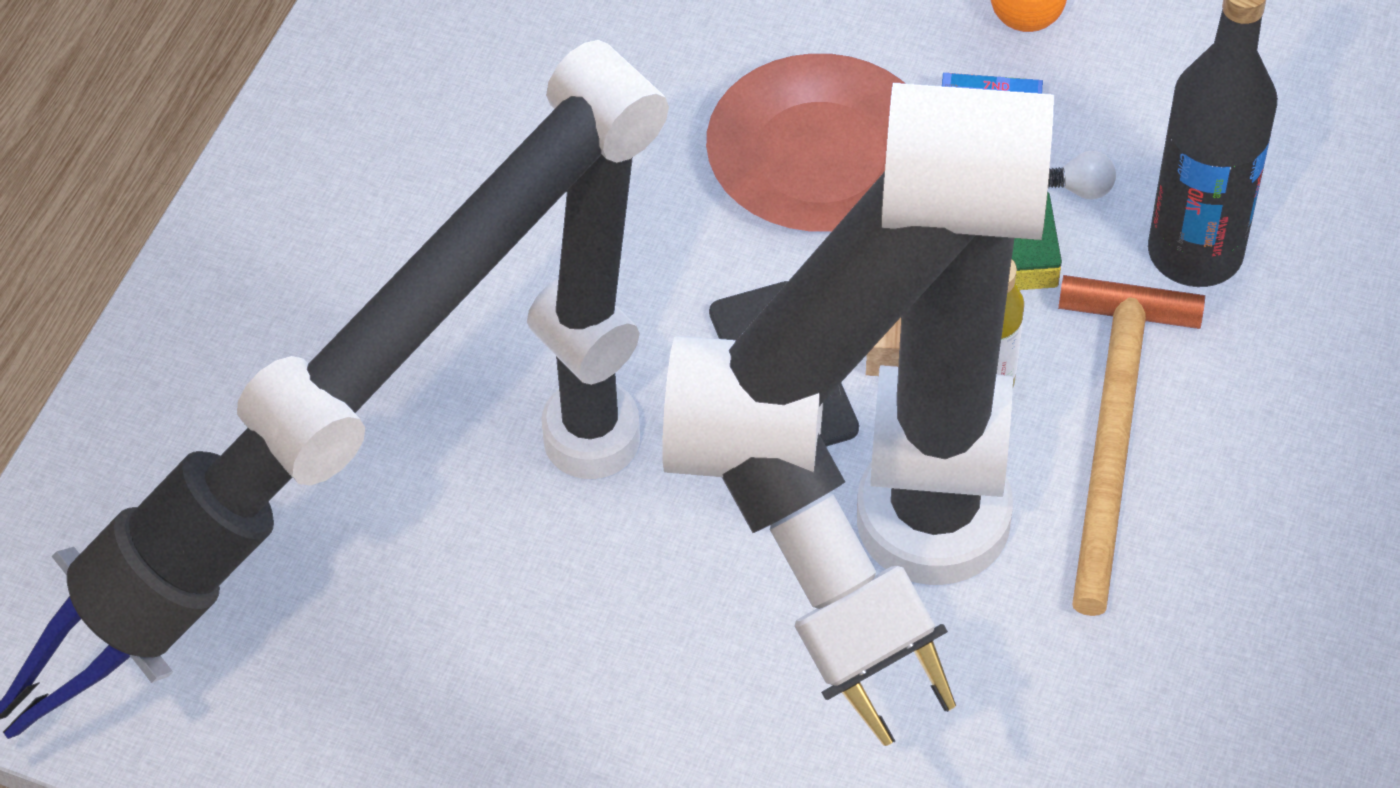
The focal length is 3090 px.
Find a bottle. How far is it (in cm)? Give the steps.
Position in the image: (1214, 154)
Edge pixels: (1167, 132), (1267, 150)
Size in the image = √((1267 − 1167)² + (150 − 132)²) = 102 px
True size ≈ 7.4 cm
Depth = focal length × true size ÷ size in the image = 3090 × 7.4 ÷ 102 = 224.2 cm
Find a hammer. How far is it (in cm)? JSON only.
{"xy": [1116, 412], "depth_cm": 231.7}
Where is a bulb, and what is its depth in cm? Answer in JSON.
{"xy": [1085, 175], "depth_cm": 243.5}
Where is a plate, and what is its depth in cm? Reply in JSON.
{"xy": [802, 138], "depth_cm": 249.7}
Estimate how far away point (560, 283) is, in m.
2.170
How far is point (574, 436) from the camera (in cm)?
230.0
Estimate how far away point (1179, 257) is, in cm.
239.0
